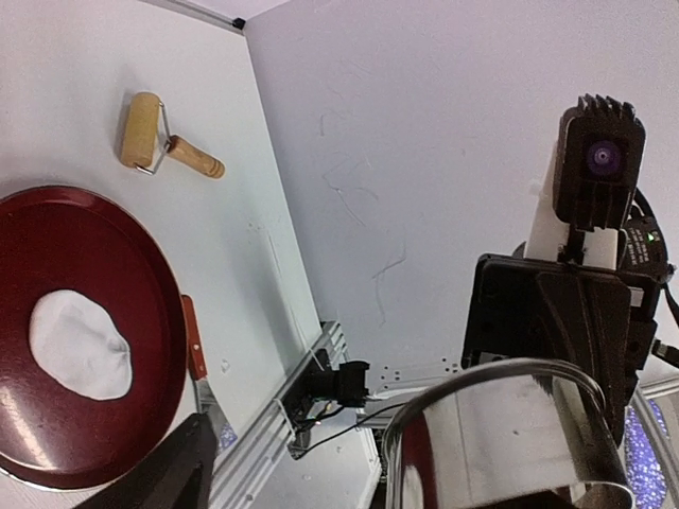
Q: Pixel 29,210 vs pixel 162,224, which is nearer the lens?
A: pixel 29,210
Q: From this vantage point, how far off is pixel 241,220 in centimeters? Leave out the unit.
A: 61.1
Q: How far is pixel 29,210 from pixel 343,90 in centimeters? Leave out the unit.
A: 61.2
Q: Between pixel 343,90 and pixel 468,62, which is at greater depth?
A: pixel 343,90
